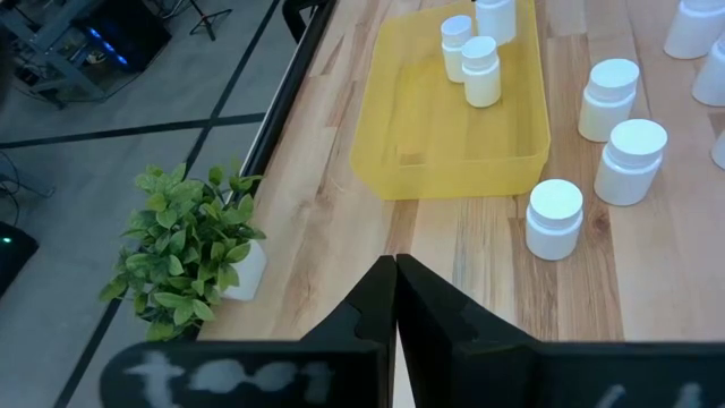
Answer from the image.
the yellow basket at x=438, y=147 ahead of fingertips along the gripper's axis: 33cm.
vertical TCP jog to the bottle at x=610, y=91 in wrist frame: 4cm up.
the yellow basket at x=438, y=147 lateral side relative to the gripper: Right.
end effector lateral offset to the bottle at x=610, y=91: 20cm to the right.
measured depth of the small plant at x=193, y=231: 32cm.
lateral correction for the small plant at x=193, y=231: Left.
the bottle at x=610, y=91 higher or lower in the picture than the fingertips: Higher.
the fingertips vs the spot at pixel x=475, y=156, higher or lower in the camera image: Lower.
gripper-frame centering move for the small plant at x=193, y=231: 16cm to the left and 7cm down.
